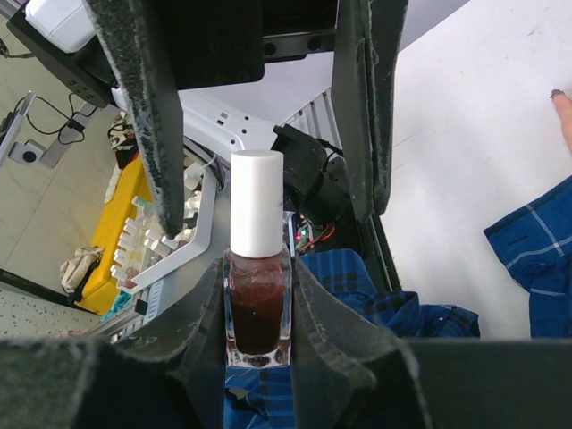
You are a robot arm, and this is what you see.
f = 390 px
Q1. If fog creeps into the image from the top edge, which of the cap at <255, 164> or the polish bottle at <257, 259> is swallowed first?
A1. The cap

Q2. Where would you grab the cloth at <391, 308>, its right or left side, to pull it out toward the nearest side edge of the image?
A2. Right

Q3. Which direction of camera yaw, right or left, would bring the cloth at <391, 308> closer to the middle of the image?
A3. Right

